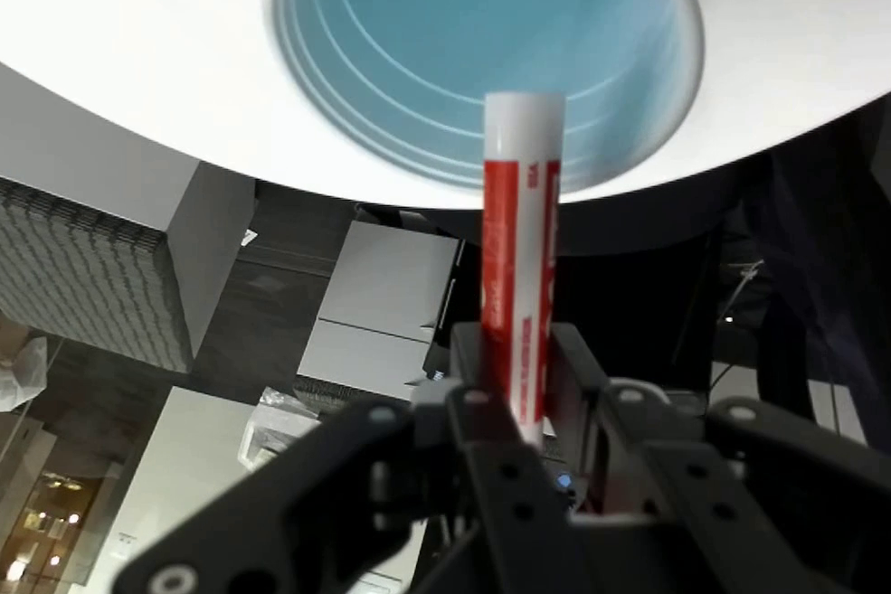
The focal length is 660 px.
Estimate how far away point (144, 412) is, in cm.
456.0
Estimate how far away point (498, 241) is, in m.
0.15
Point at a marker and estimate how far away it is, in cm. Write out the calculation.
Location: (520, 230)
Edges: (482, 268), (554, 269)
Apparent span = √((554 - 482)² + (269 - 268)²) = 72 px
Real span ≈ 1.6 cm
Depth = focal length · real span / apparent span = 660 · 1.6 / 72 = 14.7 cm
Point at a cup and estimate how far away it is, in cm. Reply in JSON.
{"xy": [459, 31], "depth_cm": 18.2}
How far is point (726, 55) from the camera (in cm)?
26.2
